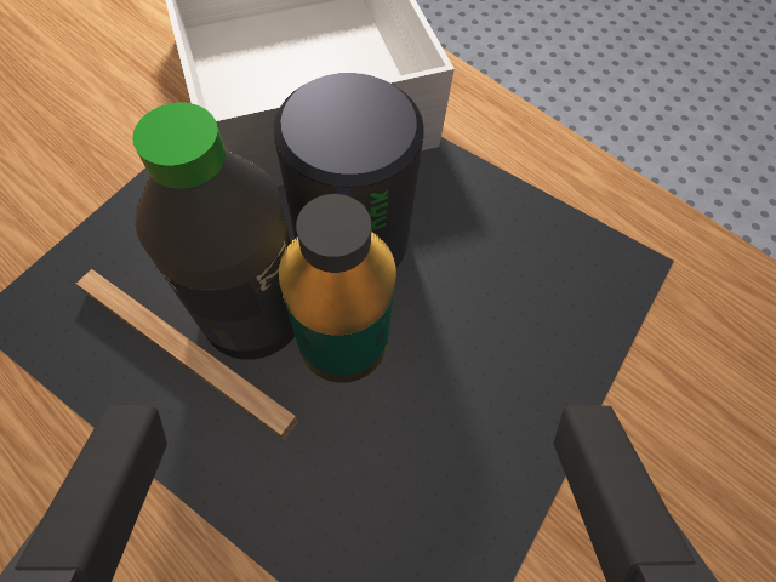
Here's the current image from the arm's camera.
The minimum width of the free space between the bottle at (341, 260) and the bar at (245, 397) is 1.1 inches.
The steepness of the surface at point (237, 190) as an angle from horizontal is 59 degrees.
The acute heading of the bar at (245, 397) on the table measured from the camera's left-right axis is 34 degrees.
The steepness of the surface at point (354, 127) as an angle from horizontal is 0 degrees.
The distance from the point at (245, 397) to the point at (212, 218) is 4.7 inches.
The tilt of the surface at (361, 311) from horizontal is 62 degrees.
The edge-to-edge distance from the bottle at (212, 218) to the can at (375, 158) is 0.5 inches.
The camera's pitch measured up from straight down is 27 degrees.
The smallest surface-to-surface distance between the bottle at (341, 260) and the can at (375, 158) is 0.3 inches.
